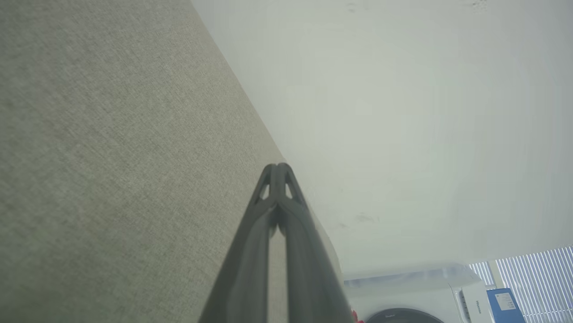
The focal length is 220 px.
Checking: how far is pixel (145, 229) from my camera right now? Reply in plain English.
Answer:
The camera is 0.157 meters from pixel (145, 229).
the camera and pixel (238, 24) less than 1.2 meters apart?
Answer:
yes
Compute the depth of pixel (424, 192) in camera coordinates. Reply in plain English.
Answer:
About 0.783 meters.
How far does the camera sit from pixel (336, 98)? Reply in plain English.
Answer:
It's about 0.607 meters away.
camera to pixel (510, 99) longer than camera to pixel (383, 202)?
Answer:
no
Tell me the distance from the viewpoint to pixel (143, 262). Reply in plain English.
Answer:
I'd say 0.149 meters.
what is distance between pixel (424, 192) and pixel (336, 98)
Reply in plain English.
Answer:
Estimated: 0.498 meters.
